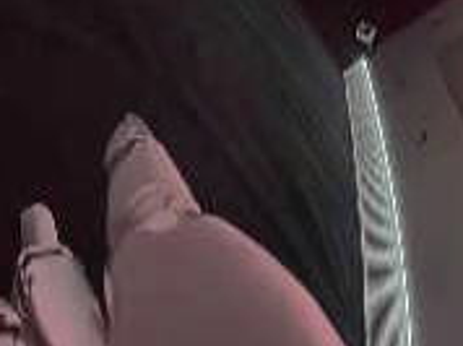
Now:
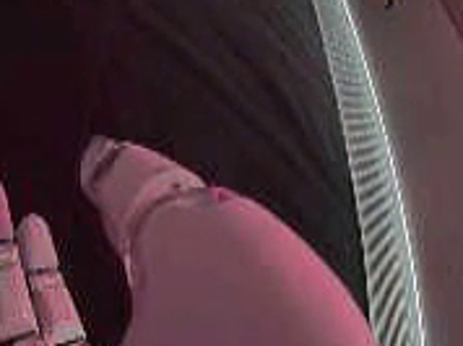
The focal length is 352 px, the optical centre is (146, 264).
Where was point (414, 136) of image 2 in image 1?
[432, 274]
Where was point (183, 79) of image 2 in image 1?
[213, 166]
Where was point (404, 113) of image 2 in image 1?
[424, 249]
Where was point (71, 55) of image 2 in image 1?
[111, 113]
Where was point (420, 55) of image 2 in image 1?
[447, 196]
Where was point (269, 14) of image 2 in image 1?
[306, 127]
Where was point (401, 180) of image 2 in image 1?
[413, 316]
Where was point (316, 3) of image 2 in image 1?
[353, 127]
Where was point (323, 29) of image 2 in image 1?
[357, 154]
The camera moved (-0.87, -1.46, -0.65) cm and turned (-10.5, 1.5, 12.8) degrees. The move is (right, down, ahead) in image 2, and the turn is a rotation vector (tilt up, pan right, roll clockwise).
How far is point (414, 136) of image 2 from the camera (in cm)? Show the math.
In image 1: (432, 274)
Lens distortion: too large to triangulate
Depth ≈ 121.7 cm
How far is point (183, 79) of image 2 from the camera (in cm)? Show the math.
In image 1: (213, 166)
Lens distortion: too large to triangulate
Depth ≈ 82.3 cm
